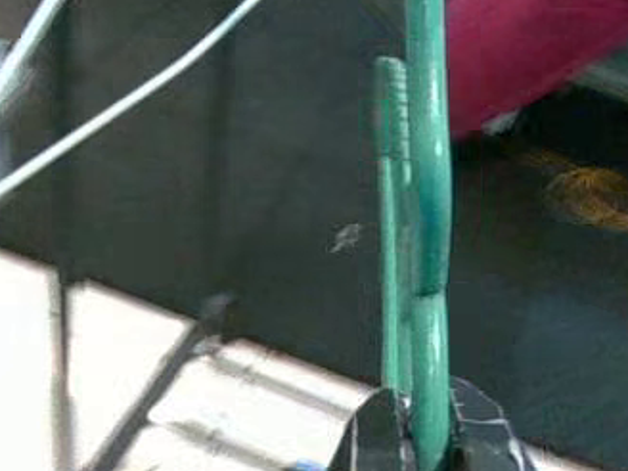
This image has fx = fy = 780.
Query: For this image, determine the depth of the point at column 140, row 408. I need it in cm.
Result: Roughly 90.3 centimetres.
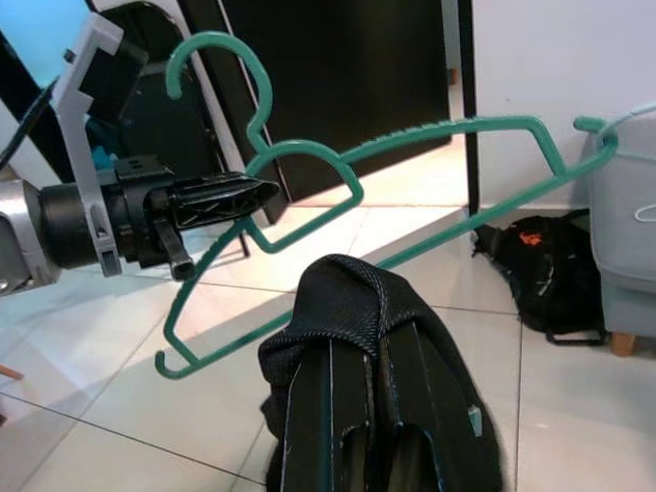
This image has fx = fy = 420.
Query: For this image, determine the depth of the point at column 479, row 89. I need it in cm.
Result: Roughly 101.3 centimetres.
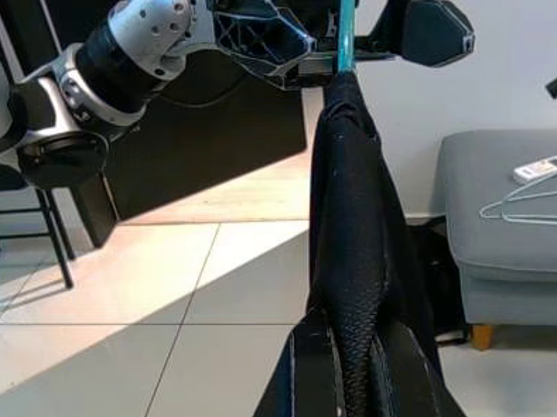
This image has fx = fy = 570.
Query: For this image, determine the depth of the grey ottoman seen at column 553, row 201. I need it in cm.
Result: Roughly 109.6 centimetres.
